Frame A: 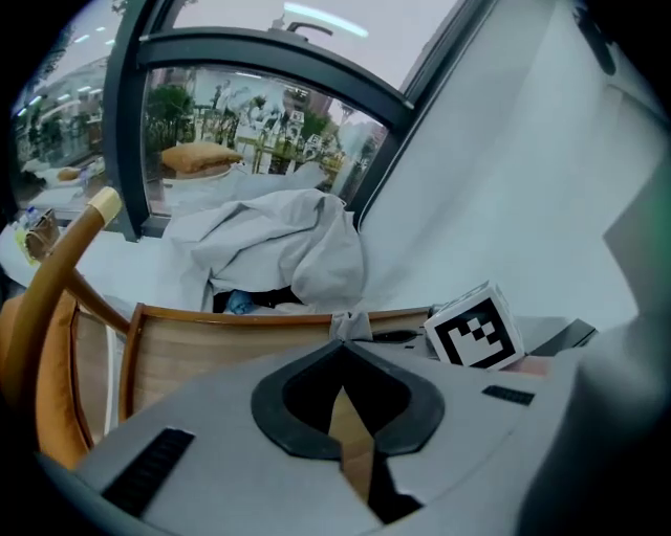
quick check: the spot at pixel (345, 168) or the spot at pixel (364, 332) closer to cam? the spot at pixel (364, 332)
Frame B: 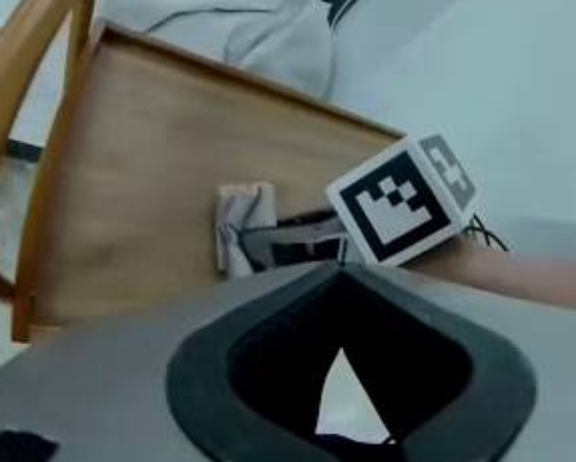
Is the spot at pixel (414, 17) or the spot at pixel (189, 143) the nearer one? the spot at pixel (189, 143)
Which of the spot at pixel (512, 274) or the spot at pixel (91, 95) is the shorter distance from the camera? the spot at pixel (512, 274)
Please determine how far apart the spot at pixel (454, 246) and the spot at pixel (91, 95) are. around 12.6 in
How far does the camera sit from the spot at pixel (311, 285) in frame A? around 15.0 in
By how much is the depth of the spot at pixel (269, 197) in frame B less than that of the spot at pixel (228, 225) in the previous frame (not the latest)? 4.8 in
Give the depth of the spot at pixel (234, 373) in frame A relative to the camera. around 2.4 in
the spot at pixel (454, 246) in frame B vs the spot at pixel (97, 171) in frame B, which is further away the spot at pixel (97, 171) in frame B
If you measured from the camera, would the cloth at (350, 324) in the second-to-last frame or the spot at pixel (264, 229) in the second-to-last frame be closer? the cloth at (350, 324) in the second-to-last frame
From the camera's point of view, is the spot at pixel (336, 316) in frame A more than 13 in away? no
